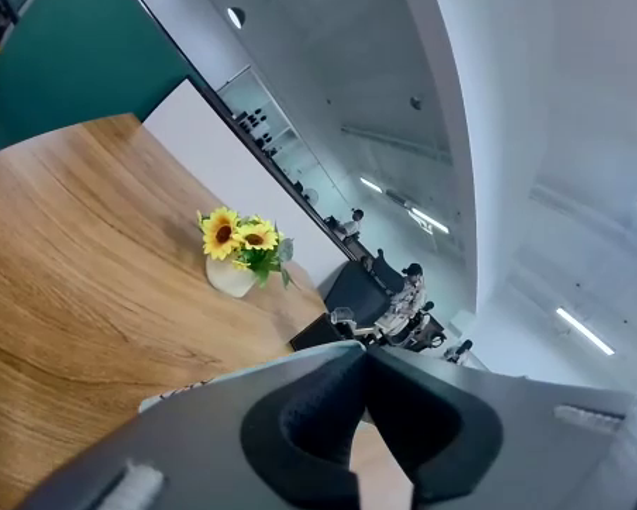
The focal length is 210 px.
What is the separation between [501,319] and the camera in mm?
3009

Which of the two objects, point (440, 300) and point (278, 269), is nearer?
point (278, 269)

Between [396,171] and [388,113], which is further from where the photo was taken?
[396,171]

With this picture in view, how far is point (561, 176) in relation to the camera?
119.9 centimetres

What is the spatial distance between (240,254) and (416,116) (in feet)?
11.379

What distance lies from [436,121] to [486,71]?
70.06 inches

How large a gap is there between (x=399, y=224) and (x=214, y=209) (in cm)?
471.5

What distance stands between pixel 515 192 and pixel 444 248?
8.478 ft

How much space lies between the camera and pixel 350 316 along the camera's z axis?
510mm

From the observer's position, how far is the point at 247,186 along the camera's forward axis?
0.796m

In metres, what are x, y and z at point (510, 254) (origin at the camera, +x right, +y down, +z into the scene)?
(3.112, 0.038, 2.589)

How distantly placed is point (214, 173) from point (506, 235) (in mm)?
3284

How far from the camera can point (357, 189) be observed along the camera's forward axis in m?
5.261

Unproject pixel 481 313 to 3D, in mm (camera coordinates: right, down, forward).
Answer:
(3069, 1211, 3277)

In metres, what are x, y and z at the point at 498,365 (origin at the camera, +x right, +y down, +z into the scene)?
(3.031, 2.070, 2.685)

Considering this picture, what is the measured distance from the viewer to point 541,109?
3.267 feet

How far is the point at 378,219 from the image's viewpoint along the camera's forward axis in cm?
499.5

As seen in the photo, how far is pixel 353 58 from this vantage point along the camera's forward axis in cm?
272.0

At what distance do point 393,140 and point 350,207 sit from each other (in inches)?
82.46

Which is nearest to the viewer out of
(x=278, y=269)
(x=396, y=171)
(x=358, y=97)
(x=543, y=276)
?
(x=278, y=269)

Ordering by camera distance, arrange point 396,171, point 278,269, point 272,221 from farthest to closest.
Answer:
point 396,171 > point 272,221 > point 278,269

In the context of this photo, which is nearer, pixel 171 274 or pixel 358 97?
pixel 171 274

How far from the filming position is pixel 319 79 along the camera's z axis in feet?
13.137
